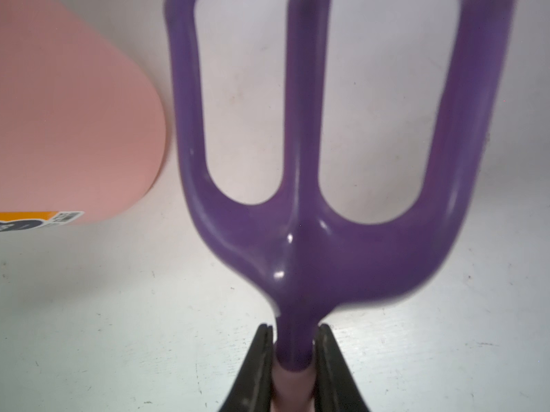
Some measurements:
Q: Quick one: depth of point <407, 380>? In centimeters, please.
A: 18.0
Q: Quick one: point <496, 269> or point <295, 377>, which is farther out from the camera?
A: point <496, 269>
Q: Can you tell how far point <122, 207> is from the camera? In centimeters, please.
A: 24.2
